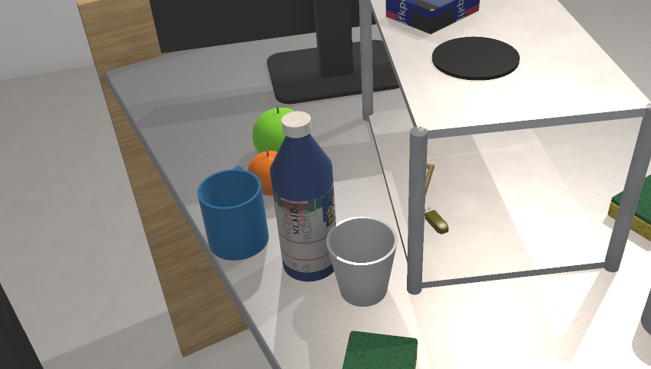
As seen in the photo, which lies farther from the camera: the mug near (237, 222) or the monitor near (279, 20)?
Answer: The monitor is the more distant one.
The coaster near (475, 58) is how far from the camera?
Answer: Estimated at 73.5 centimetres.
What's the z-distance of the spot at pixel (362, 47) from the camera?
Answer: It's 97.5 centimetres away.
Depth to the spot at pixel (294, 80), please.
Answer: 114.3 centimetres or so.
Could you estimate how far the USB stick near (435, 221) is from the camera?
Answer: Estimated at 82.9 centimetres.
